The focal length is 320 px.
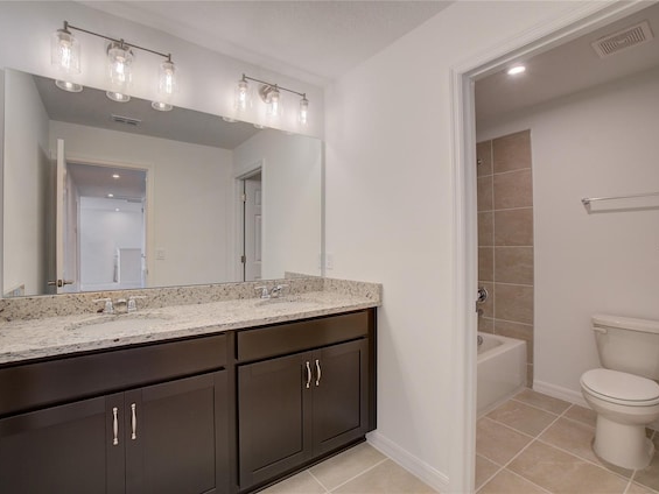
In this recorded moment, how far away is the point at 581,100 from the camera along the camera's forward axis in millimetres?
2421

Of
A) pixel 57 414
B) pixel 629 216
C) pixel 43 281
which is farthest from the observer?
pixel 629 216

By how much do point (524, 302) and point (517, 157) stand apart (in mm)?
1256

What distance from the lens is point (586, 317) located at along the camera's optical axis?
95.5 inches

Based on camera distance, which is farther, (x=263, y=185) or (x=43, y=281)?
(x=263, y=185)

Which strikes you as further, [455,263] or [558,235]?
[558,235]

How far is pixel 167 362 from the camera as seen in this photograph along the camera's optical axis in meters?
1.28

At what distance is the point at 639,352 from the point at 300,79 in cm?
286

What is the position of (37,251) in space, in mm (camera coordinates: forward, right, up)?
(1519, -1392, -19)

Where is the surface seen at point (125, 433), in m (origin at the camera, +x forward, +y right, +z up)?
(1.20, -0.77, -0.71)

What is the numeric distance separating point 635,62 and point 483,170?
1.20m

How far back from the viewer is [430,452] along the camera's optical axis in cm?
165

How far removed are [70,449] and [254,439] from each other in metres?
0.71

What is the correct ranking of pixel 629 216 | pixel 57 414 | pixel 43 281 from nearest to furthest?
pixel 57 414
pixel 43 281
pixel 629 216

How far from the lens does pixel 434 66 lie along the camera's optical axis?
1.65 m

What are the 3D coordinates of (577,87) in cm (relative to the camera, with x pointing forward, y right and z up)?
(237, 183, 117)

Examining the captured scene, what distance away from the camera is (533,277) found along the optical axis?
8.90 ft

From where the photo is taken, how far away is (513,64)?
4.71ft

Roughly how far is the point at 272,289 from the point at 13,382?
1.31 meters

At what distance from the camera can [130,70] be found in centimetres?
163

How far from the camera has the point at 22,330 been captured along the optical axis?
4.14ft

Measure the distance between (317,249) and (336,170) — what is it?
0.58 m

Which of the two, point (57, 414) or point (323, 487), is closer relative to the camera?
point (57, 414)
